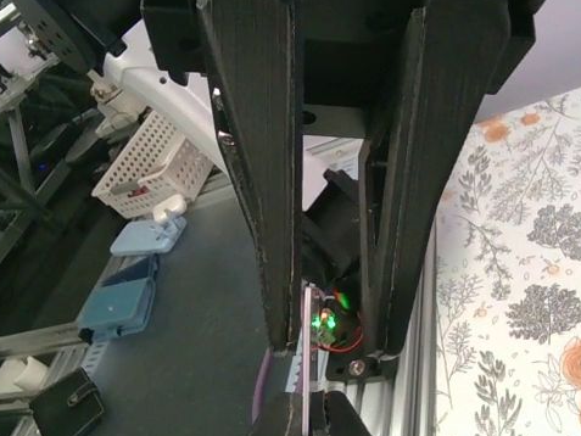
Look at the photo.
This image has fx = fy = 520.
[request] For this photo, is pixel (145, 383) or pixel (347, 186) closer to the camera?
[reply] pixel (347, 186)
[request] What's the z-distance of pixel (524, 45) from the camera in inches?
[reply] 5.2
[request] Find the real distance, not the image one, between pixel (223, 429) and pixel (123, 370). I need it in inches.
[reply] 8.9
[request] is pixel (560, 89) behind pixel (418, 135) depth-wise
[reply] yes
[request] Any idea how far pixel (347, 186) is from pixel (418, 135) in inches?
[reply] 13.2
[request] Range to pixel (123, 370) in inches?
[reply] 27.3
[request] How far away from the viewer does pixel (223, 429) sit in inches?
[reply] 20.8
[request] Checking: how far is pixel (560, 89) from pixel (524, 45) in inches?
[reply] 21.8
